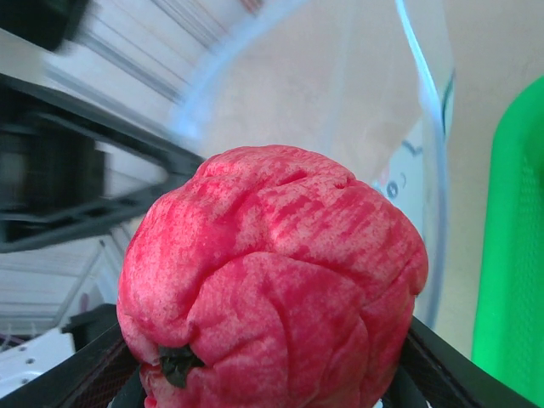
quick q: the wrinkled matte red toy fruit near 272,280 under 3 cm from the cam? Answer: No.
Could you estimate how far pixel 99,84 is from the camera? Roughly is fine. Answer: Approximately 54 cm.
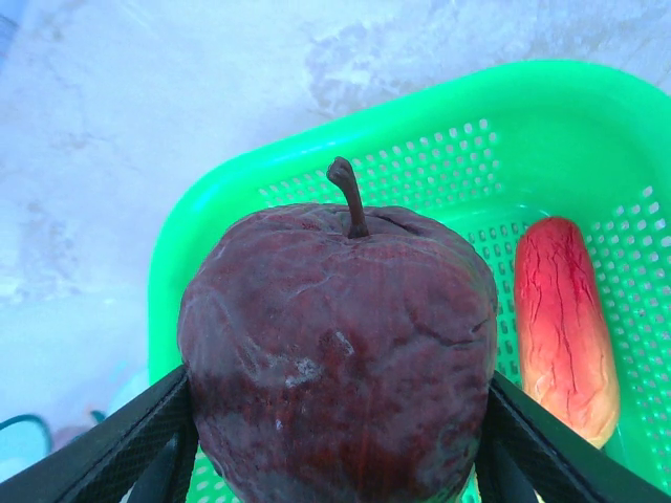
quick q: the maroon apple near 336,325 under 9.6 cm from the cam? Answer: Yes.
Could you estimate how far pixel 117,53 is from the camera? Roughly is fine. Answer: Approximately 45 cm.
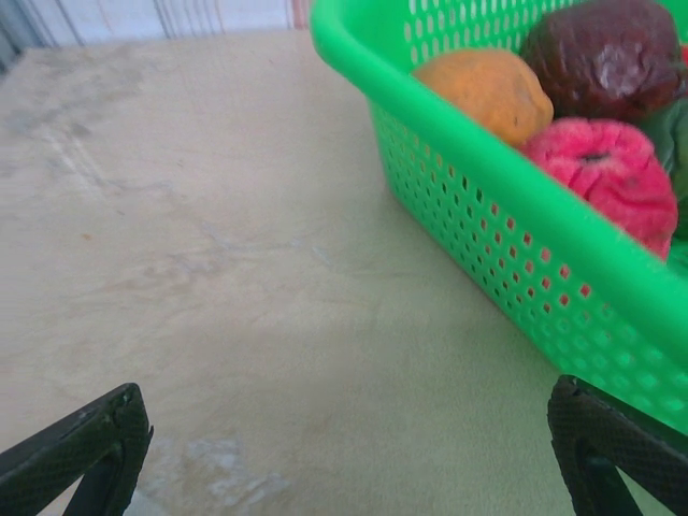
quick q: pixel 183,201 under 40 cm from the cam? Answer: Yes.
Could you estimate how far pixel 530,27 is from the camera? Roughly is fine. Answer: Approximately 24 cm.
